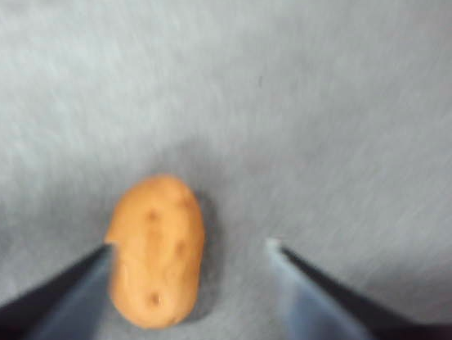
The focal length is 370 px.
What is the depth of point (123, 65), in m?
0.320
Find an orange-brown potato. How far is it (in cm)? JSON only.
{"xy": [156, 251], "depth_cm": 20.8}
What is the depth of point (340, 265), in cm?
23.9
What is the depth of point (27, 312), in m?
0.082
